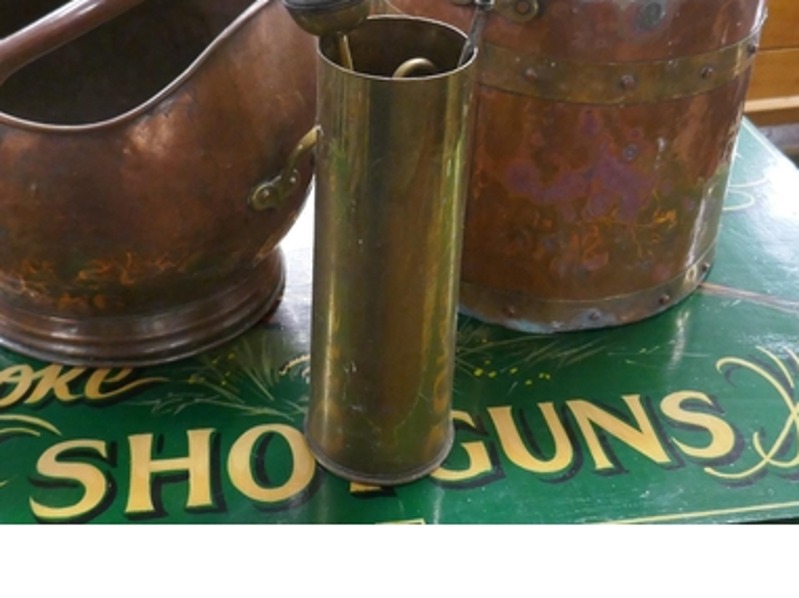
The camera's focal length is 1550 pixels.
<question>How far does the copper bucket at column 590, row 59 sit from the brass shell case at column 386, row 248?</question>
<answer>226 mm</answer>
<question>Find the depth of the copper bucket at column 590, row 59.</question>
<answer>1121 mm</answer>
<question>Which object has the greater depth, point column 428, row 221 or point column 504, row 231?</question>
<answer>Point column 504, row 231</answer>
